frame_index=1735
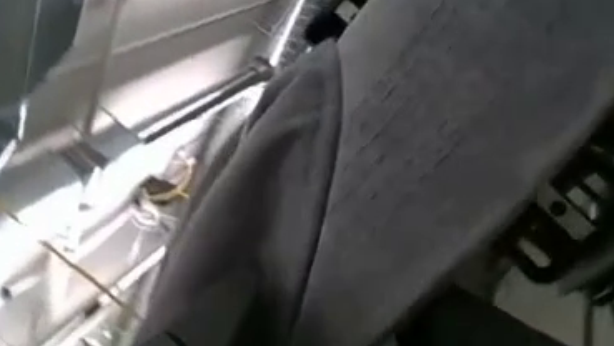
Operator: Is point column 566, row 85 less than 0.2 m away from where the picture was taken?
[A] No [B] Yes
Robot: B
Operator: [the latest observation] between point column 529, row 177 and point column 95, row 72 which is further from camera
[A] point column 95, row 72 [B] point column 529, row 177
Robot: A
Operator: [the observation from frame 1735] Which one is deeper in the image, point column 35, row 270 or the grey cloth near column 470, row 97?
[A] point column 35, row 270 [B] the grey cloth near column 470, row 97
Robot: A
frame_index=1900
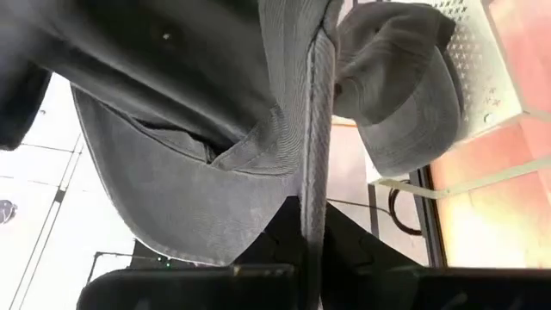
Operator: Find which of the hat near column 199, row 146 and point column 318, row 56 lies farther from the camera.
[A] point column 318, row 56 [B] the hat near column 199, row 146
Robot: B
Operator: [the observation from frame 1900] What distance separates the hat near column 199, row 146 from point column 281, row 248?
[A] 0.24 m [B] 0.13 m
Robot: B
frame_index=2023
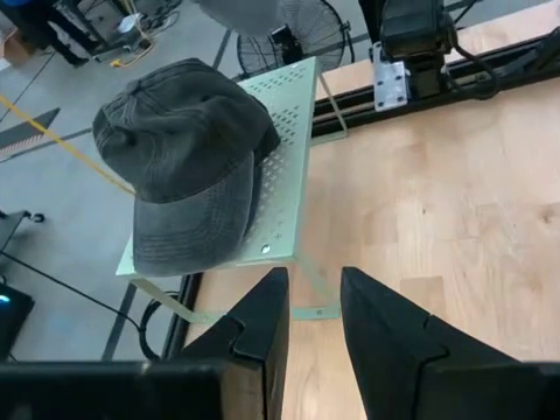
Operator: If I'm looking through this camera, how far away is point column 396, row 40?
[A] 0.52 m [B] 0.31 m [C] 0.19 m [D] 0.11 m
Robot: A
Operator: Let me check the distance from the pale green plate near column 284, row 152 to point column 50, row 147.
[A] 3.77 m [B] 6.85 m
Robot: A
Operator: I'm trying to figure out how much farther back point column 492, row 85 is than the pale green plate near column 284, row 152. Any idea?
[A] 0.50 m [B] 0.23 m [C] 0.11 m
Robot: C
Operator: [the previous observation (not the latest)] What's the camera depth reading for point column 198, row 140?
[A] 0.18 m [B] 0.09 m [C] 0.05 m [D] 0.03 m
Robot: A
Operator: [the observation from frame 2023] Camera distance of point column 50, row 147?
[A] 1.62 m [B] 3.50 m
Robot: B
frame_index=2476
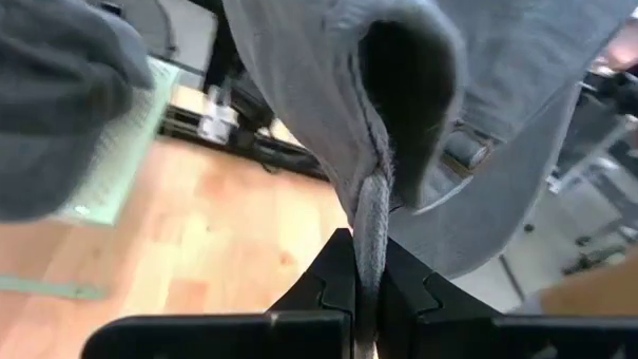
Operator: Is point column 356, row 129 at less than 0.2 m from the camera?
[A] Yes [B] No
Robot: A
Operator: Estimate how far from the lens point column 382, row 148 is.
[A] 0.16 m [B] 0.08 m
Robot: B
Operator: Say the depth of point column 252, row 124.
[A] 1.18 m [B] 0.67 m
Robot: B
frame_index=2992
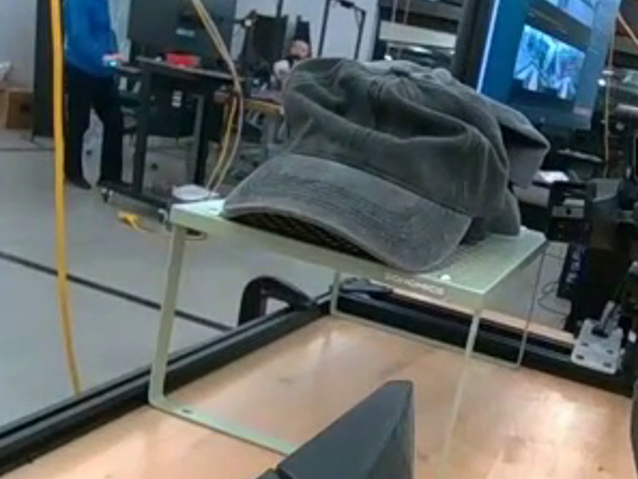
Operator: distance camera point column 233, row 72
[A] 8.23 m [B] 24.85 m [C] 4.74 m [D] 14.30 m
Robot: C
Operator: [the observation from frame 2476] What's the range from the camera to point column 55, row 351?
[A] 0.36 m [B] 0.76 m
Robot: A
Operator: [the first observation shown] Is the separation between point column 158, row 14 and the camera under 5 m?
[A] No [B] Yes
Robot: B
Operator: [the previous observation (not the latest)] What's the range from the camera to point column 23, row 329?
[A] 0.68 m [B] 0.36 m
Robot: B
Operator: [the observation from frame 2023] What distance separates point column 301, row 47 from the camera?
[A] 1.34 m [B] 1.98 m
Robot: B
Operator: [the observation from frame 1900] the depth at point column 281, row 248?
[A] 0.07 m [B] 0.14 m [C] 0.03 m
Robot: A
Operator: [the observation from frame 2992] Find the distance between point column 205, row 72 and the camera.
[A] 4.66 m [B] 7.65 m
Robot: A
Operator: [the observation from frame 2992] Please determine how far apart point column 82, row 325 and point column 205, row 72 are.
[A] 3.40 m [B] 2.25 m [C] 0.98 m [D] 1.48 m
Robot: B
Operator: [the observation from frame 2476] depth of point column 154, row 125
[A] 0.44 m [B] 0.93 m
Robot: A
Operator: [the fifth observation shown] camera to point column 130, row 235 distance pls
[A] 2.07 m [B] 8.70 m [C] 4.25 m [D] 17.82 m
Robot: C
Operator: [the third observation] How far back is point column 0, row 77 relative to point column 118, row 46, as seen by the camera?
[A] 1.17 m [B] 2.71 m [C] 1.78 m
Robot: C
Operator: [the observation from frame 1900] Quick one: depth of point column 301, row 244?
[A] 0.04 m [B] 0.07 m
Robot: B
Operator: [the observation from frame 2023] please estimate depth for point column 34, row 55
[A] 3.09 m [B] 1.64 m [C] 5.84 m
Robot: C
